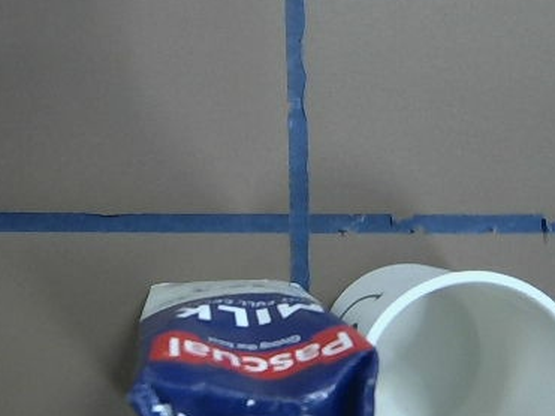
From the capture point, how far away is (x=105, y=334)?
0.361m

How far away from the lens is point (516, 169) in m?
0.392

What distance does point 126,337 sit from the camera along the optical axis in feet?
1.190

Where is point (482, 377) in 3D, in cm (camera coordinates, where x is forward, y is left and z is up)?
(36.6, -10.1, -8.4)

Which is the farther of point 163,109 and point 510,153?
point 510,153

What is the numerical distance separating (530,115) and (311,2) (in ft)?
0.441

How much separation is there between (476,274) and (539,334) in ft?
0.157

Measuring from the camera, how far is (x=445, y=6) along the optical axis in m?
0.386

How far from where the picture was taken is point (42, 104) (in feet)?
1.167

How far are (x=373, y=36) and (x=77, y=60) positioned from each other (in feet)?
0.527

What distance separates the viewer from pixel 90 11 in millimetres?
359

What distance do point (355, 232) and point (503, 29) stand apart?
0.456 ft

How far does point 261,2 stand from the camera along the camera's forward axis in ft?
1.220

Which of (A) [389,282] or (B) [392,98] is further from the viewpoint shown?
(B) [392,98]

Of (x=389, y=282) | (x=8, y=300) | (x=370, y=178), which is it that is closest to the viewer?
(x=389, y=282)

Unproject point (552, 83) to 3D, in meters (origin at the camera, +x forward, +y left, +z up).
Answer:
(0.395, -0.150, 0.069)

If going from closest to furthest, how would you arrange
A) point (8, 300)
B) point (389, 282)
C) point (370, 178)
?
point (389, 282)
point (8, 300)
point (370, 178)

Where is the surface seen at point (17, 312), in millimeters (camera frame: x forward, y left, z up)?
(355, 135, -54)

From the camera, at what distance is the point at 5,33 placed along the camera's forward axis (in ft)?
1.157

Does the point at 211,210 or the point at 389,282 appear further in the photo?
the point at 211,210

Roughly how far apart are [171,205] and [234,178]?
0.119ft

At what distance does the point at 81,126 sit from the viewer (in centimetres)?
35.9

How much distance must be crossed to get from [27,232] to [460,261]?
0.231 meters
